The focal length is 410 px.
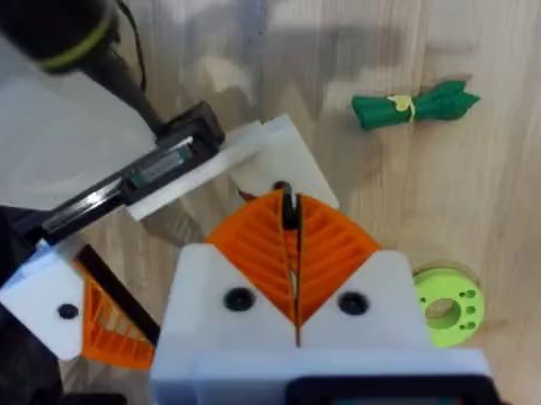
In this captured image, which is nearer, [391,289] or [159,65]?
[391,289]

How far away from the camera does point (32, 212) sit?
186mm

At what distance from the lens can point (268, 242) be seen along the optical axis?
0.161m

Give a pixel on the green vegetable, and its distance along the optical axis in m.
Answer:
(415, 107), 0.341 m

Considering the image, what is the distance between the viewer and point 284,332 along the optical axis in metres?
0.118

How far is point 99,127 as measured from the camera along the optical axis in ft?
0.501

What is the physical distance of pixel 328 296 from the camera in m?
0.135

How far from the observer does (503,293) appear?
430mm

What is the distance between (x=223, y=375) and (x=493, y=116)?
1.176 feet

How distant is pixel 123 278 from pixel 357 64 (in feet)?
1.014

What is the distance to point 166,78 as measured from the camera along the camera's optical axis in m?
0.358

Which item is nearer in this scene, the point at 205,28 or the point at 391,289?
the point at 391,289

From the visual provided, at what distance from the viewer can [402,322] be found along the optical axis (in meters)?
0.122

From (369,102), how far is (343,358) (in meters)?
0.277

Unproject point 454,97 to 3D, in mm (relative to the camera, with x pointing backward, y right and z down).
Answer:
(-335, 154, -88)

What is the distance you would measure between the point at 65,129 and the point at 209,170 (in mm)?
63

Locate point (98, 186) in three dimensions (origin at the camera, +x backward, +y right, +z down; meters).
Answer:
(-0.185, -0.076, -0.007)

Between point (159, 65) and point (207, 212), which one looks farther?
point (207, 212)
